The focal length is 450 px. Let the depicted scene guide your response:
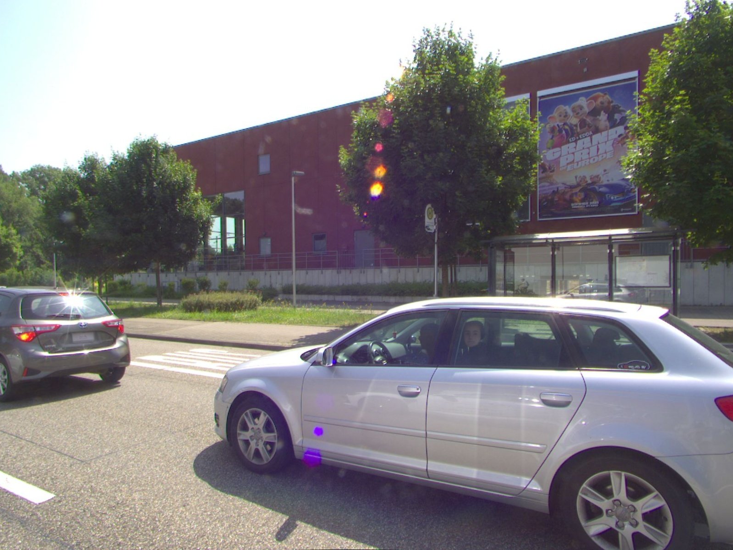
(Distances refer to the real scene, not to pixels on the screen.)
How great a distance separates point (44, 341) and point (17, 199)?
92.5 m

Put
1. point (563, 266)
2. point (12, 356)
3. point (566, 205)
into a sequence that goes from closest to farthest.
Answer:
point (12, 356), point (563, 266), point (566, 205)

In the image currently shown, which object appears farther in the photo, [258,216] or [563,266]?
[258,216]

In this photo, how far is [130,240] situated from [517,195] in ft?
55.1

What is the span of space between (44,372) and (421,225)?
32.5 ft

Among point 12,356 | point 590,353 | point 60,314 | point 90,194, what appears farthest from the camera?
point 90,194

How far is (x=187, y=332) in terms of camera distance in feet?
44.5

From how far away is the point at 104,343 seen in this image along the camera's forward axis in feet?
21.6

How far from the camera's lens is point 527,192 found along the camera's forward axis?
12998 millimetres

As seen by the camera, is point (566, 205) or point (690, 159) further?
point (566, 205)

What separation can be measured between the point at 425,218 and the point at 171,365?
839 centimetres

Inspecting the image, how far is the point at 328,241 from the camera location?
30.0 metres

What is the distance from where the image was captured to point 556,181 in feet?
76.6

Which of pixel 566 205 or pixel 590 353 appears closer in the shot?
pixel 590 353

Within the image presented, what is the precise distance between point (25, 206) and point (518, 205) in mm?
88212

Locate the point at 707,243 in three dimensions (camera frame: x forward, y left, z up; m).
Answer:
(11.23, -8.17, 0.73)

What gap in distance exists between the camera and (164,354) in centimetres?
1010

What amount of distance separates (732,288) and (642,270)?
10.1 metres

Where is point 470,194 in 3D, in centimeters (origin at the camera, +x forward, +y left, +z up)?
(1269, -287, 216)

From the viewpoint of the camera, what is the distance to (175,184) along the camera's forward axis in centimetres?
2096

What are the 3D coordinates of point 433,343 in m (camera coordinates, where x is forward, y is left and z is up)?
(3.41, -0.50, -0.50)

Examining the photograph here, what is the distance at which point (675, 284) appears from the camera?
11.6 m

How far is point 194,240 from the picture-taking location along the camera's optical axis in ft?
71.5
